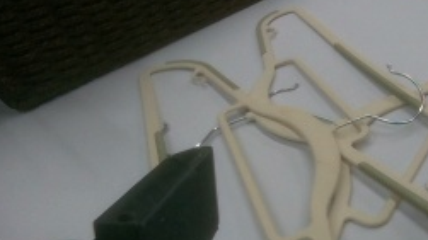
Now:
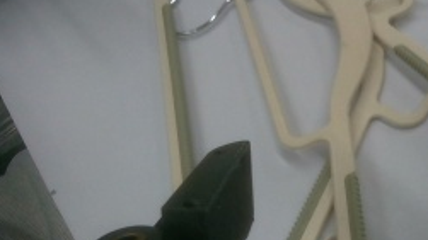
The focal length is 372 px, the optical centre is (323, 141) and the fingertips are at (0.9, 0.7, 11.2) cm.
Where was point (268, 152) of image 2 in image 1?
out of view
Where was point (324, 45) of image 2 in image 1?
[300, 164]
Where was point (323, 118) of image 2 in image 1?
[304, 221]
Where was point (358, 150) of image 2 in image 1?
out of view
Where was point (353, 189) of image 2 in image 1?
out of view
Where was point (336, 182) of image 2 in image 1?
out of view
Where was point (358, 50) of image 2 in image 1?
[330, 165]
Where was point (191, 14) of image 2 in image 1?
[180, 140]
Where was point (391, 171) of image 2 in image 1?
out of view
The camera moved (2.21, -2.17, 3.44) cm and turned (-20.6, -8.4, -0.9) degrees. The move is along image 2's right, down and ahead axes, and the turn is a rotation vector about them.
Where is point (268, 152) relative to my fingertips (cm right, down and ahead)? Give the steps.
In image 1: out of view, so can't triangulate
Depth ≈ 19.2 cm
Right of the camera = (x − centre x) × depth ÷ focal length = (268 − 323) × 19.2 ÷ 372 = -2.8 cm
Down from the camera = (y − centre y) × depth ÷ focal length = (152 − 141) × 19.2 ÷ 372 = 0.6 cm
Offset = (right, down, depth) − fingertips = (-2.8, 0.6, 19.2) − (0.9, 0.7, 11.2) = (-3.7, -0.1, 8.0) cm
Is that point where the fingertips would close? no
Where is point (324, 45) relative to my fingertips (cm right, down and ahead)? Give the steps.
In image 1: (300, 164)
Lens distortion: small
With the camera's turn undone = (300, 164) rotated by (20.6, 8.4, 0.9) degrees = (356, 27)
Parallax in x = 356 − 324 = 32 px
Pixels from centre = 356 − 323 = 33 px
Depth = (focal length × move right − pixels from centre × move ahead) ÷ parallax = (372 × 2.21 − 33 × 3.44) ÷ 32 = (822.12 − 113.52) ÷ 32 = 708.6 ÷ 32 = 22.1 cm
Right of the camera = (x − centre x) × depth ÷ focal length = (324 − 323) × 22.1 ÷ 372 = 0.1 cm
Down from the camera = (y − centre y) × depth ÷ focal length = (45 − 141) × 22.1 ÷ 372 = -5.7 cm
Offset = (right, down, depth) − fingertips = (0.1, -5.7, 22.1) − (0.9, 0.7, 11.2) = (-0.8, -6.4, 10.9) cm
Is that point where the fingertips would close? no
